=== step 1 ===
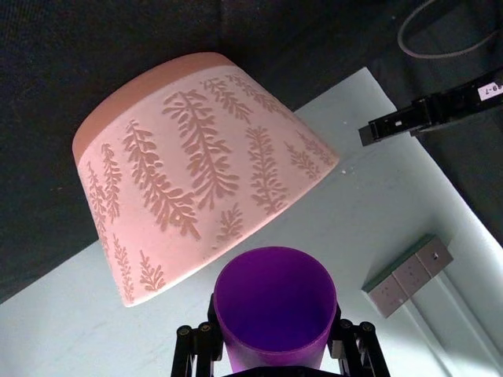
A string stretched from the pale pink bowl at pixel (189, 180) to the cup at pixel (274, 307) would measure 93 mm.
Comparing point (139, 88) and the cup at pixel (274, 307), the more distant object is the cup at pixel (274, 307).
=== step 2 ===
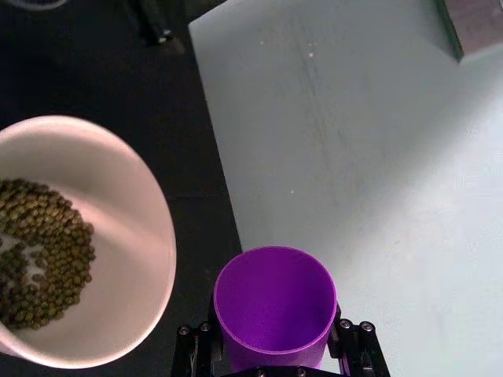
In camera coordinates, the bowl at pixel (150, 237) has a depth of 230 mm.
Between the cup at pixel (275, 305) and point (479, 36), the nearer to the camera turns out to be the cup at pixel (275, 305).
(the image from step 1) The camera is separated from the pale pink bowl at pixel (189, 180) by 111 mm.
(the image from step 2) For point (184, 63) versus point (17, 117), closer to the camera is point (17, 117).
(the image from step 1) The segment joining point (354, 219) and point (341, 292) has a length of 205 mm.
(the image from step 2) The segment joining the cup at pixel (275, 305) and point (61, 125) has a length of 153 mm.
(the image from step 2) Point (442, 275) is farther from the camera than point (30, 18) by 412 mm.
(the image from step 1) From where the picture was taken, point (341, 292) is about 848 mm away.
